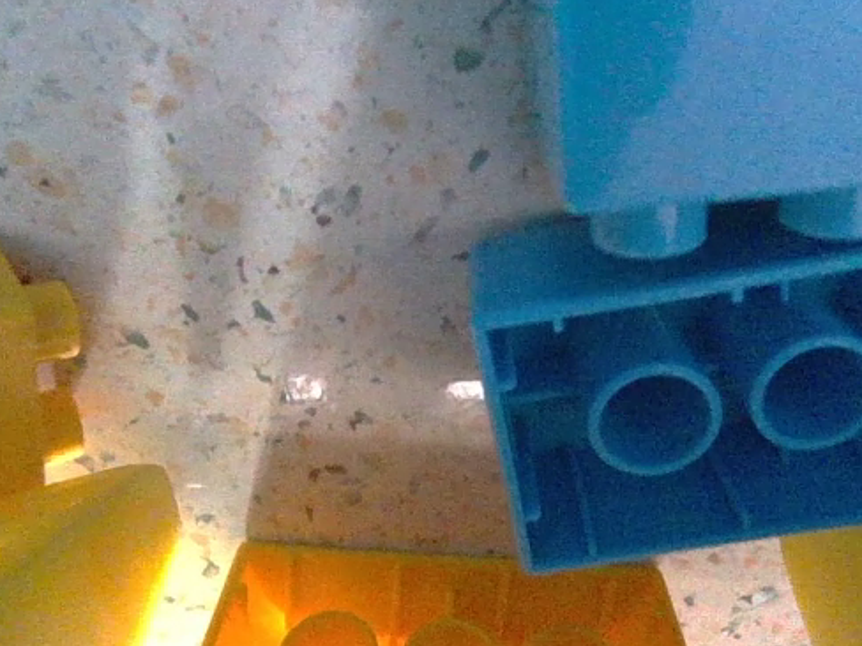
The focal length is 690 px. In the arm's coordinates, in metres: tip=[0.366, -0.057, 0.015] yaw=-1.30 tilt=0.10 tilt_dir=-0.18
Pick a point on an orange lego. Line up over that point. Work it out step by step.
Orange lego: pixel (451, 627)
Spot straight below the gripper: (475, 483)
Gap right in the image ≈ -0.004 m
Gap up in the image ≈ -0.013 m
Image right, in the arm's axes = (cos(yaw), sin(yaw)) = (cos(-1.30), sin(-1.30)) = (0.267, -0.964)
Image up, in the arm's axes = (-sin(yaw), cos(yaw)) = (0.964, 0.267)
Move = gap right × image right + gap up × image up = -0.004 × (0.267, -0.964) + (-0.013) × (0.964, 0.267) = (-0.014, 0.000) m
Target = tip + move = (0.366, -0.057) + (-0.014, 0.000) = (0.352, -0.057) m
Distance to move = √((-0.014)² + 0.000²) = 0.014 m
Lined up already (within 0.02 m)? 0.014 < 0.02, so yes
